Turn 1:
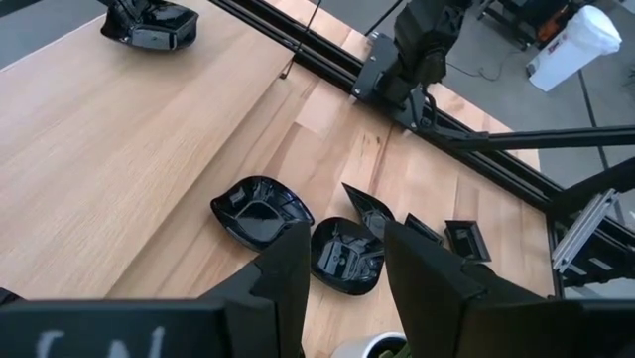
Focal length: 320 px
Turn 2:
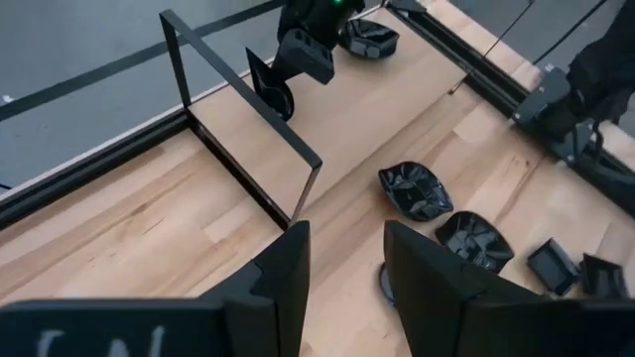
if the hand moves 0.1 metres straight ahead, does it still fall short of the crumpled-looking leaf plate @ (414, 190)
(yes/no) yes
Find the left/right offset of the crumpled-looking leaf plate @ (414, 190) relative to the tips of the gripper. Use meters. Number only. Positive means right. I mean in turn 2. 0.117
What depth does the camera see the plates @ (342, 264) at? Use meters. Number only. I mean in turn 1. 0.345
